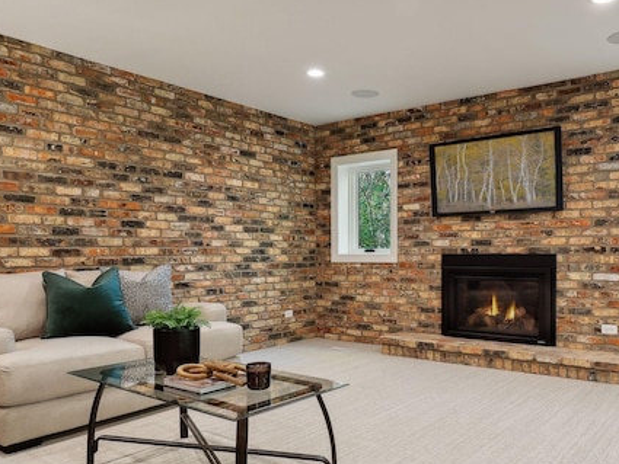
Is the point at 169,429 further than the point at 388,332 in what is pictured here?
No

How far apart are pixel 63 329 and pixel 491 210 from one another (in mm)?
3649

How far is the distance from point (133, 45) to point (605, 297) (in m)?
4.21

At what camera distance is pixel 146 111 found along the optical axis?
15.6ft

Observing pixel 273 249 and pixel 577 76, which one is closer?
pixel 577 76

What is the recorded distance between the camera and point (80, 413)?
3066 millimetres

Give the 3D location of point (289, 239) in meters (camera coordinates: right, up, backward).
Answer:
(-0.22, -0.08, -6.04)

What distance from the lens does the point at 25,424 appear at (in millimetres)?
2854

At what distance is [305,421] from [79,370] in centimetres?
127

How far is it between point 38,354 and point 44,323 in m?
0.72

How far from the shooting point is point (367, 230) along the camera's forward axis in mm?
6090

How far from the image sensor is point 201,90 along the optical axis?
5113mm

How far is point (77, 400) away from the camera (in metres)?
3.06

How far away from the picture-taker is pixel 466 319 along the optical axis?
16.8ft

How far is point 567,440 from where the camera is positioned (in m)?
2.73

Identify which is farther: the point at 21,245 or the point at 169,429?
the point at 21,245

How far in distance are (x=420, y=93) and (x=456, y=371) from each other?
2.60 metres

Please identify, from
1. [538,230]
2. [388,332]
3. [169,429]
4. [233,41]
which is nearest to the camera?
[169,429]

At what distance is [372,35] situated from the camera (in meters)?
3.72

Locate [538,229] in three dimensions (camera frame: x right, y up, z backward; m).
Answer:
(2.08, 0.03, -4.66)

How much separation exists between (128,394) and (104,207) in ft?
5.73

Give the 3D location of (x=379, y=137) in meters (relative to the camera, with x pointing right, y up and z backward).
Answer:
(0.77, 1.03, -5.80)

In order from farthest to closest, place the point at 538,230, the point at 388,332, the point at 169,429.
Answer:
the point at 388,332
the point at 538,230
the point at 169,429
